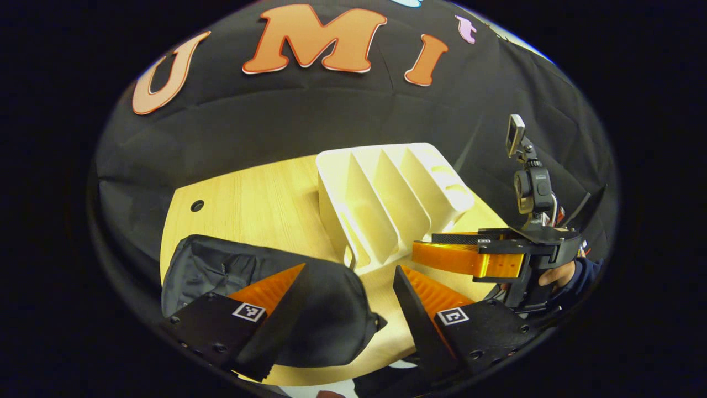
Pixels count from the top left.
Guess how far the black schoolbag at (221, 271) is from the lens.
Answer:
0.275 metres.
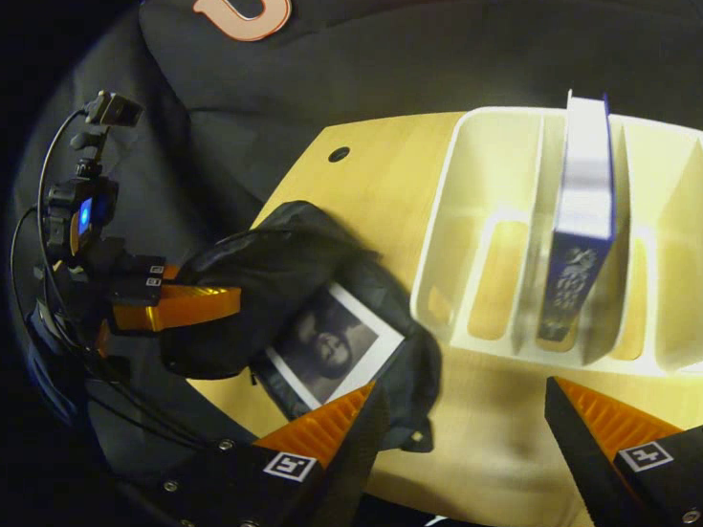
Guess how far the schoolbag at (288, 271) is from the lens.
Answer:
0.337 metres.
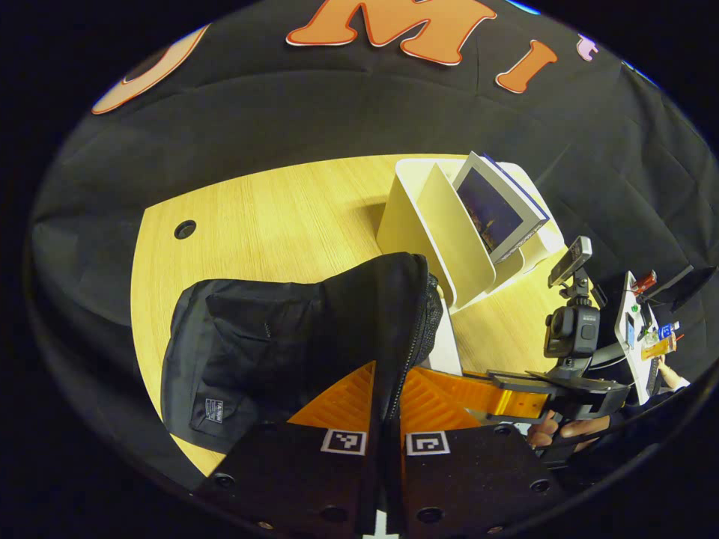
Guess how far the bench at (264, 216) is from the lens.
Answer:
0.477 metres.
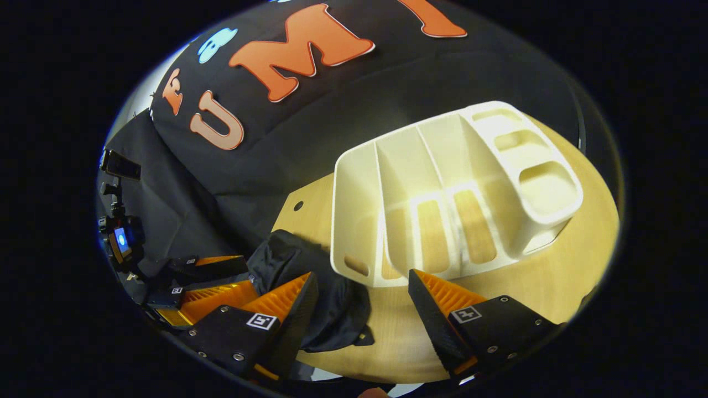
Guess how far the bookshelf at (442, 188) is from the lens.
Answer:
0.343 metres.
